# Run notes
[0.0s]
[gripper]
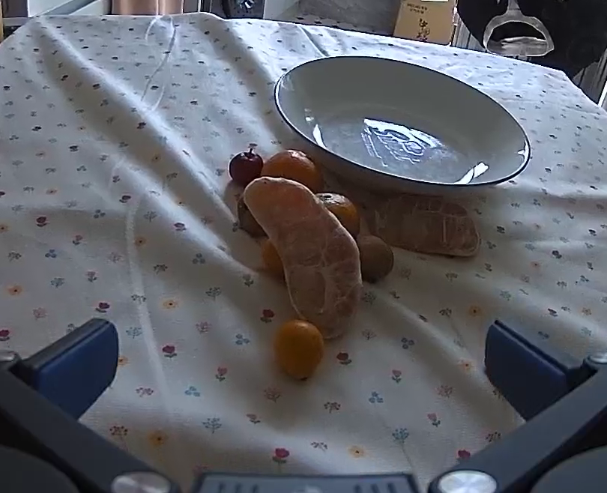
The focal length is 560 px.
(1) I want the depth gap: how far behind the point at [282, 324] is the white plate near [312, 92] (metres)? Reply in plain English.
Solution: 0.180 m behind.
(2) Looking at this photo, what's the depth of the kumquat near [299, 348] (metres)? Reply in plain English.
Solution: The camera is 0.265 m from the kumquat near [299, 348].
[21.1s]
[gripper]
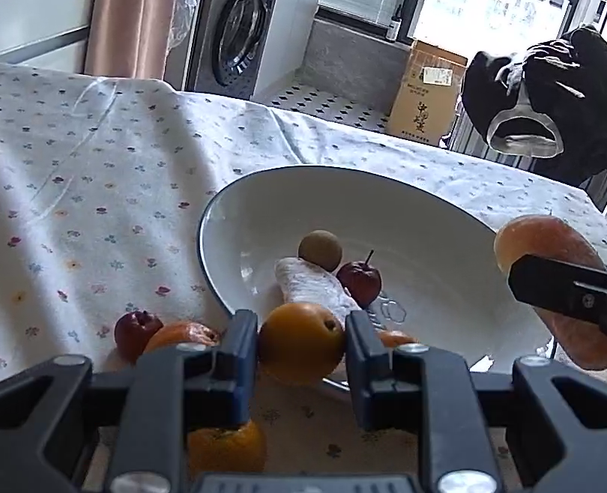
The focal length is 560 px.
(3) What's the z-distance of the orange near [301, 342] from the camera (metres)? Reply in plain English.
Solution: It's 0.146 m away.
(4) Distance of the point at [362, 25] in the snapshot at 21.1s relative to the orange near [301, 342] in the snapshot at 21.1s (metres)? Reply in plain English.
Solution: 2.845 m
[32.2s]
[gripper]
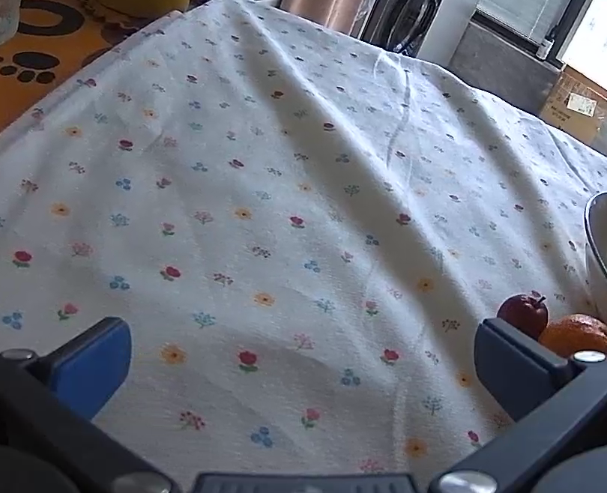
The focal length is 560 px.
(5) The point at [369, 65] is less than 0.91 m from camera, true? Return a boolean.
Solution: true
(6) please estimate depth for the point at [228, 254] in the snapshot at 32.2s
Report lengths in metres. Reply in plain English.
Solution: Close to 0.224 m.
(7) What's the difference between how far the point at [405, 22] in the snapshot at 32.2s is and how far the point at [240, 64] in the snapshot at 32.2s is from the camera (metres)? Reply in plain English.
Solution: by 1.438 m
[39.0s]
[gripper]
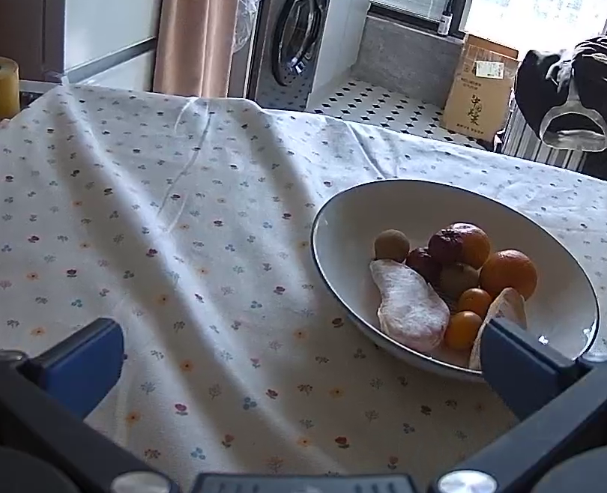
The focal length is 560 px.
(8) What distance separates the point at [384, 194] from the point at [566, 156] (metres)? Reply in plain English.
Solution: They're about 1.057 m apart.
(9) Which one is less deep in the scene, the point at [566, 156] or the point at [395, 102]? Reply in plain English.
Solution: That's the point at [566, 156].
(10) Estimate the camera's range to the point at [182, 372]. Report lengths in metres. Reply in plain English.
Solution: Roughly 0.293 m.
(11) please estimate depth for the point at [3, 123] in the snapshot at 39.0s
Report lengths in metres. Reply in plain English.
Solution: 0.455 m from the camera.
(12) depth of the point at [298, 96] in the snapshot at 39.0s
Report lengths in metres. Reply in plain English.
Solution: It's roughly 2.162 m from the lens.
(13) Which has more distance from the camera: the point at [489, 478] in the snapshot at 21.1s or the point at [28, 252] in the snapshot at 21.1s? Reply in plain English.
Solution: The farther one is the point at [28, 252] in the snapshot at 21.1s.
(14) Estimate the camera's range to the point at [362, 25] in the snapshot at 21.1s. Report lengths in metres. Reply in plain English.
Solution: Looks like 2.724 m.
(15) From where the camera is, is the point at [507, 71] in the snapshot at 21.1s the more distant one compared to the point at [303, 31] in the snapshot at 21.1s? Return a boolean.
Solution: false
